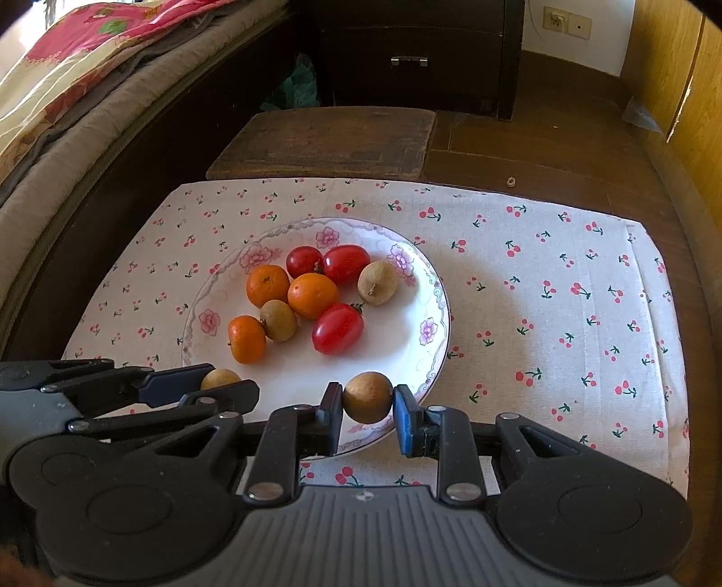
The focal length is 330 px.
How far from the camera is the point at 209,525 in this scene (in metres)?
0.044

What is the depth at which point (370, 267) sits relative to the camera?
23.1 cm

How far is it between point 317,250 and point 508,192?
1.818 feet

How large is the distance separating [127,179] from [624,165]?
1111 millimetres

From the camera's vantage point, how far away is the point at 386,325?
0.764ft

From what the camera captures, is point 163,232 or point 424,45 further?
point 424,45

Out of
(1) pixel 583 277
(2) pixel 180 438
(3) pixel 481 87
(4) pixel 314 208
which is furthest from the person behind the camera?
(3) pixel 481 87

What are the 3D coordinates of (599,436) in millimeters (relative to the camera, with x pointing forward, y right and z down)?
(175, 158, 83)

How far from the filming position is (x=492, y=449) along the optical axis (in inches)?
3.36

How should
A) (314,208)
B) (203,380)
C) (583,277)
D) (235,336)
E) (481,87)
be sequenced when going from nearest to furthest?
(203,380) < (235,336) < (583,277) < (314,208) < (481,87)

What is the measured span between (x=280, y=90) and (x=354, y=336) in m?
0.757

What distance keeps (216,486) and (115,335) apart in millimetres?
303

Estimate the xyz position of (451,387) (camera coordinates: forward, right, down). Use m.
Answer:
(0.213, 0.057, 0.048)

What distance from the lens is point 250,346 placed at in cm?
21.5

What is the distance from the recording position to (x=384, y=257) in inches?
9.72

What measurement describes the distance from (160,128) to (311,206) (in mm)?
304

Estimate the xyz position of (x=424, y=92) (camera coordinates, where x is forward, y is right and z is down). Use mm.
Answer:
(744, 160, -588)

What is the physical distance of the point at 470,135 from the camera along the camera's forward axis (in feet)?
2.412

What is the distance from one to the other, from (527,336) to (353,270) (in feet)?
0.445

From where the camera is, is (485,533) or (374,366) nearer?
(485,533)

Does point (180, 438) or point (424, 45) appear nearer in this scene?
point (180, 438)

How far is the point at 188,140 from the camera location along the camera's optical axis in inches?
17.27

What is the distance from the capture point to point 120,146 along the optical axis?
33.0 cm
